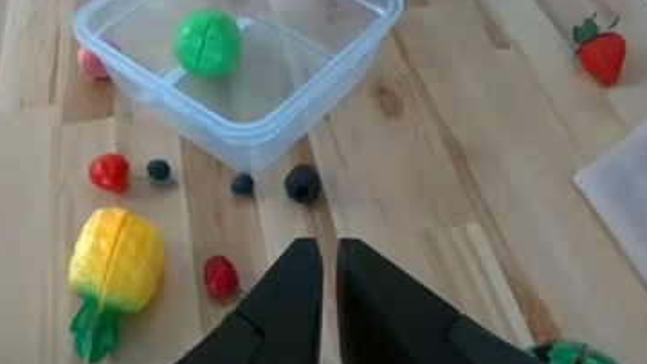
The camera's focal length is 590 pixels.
**Question:** Is distance camera to the spot at 464,116 smaller than 100 cm? Yes or no?
**Answer:** yes

**Question:** Is distance camera to the spot at 482,163 smaller than 30 cm? Yes or no?
**Answer:** no

**Question:** Is distance camera to the spot at 433,31 smaller than 20 cm? Yes or no?
**Answer:** no

**Question:** Is distance camera to the spot at 298,217 smaller than 90 cm? Yes or no?
**Answer:** yes

**Question:** Is distance camera to the spot at 563,260 smaller than 75 cm? Yes or no?
**Answer:** yes

**Question:** Is distance camera to the spot at 301,177 smaller than 20 cm? Yes or no?
**Answer:** no

**Question:** The spot at 433,31 is how far from the spot at 298,217? Round it.
**Answer:** 21 cm

